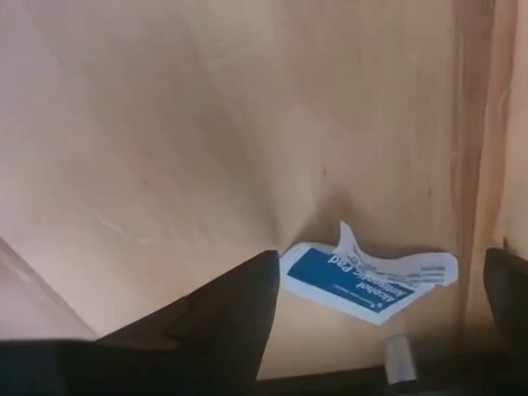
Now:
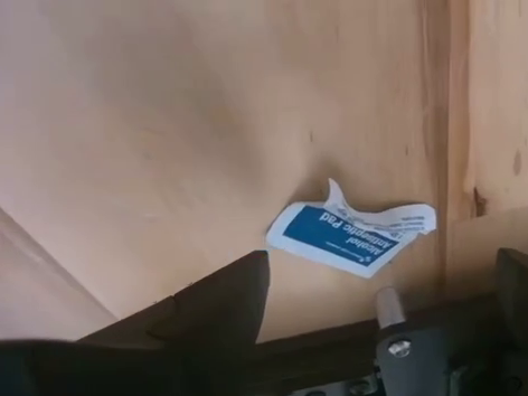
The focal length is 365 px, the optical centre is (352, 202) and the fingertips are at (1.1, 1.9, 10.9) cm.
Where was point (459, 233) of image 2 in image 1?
[483, 285]
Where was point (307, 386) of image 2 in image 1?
out of view
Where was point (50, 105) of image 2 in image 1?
[44, 123]
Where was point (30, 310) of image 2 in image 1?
[15, 325]
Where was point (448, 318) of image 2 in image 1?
[463, 382]
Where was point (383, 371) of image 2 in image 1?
out of view
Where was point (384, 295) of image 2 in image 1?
[394, 344]
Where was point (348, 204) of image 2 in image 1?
[360, 249]
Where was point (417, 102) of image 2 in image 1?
[446, 141]
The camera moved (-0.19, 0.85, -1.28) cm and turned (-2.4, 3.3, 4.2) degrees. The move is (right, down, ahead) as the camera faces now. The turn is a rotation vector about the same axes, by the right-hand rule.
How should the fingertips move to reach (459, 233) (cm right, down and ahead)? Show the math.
In image 1: (483, 285)
Lens distortion: small
Corrected for the turn = (483, 285) rotated by (2.4, -3.3, -4.2) degrees = (464, 259)
Parallax in y = 259 - 233 = 26 px
Pixels from centre = 259 - 202 = 57 px
Depth = (focal length * move down - pixels from centre * move ahead) / parallax = (365 * 0.85 - 57 * (-1.28)) / 26 = (310.25 - (-72.96)) / 26 = 383.21 / 26 = 14.7 cm
Right of the camera = (x - centre x) * depth / focal length = (459 - 352) * 14.7 / 365 = 4.3 cm
Down from the camera = (y - centre y) * depth / focal length = (233 - 202) * 14.7 / 365 = 1.2 cm
From the fingertips = (right, down, depth) - fingertips = (4.3, 1.2, 14.7) - (1.1, 1.9, 10.9) = (3.2, -0.7, 3.8) cm
Between the fingers? no
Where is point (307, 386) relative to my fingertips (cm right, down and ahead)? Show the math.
In image 1: out of view, so can't triangulate
Estimated depth: about 16.3 cm
Right of the camera = (x - centre x) * depth / focal length = (307 - 352) * 16.3 / 365 = -2.0 cm
Down from the camera = (y - centre y) * depth / focal length = (386 - 202) * 16.3 / 365 = 8.2 cm
From the fingertips = (right, down, depth) - fingertips = (-2.0, 8.2, 16.3) - (1.1, 1.9, 10.9) = (-3.1, 6.3, 5.4) cm
Between the fingers? no
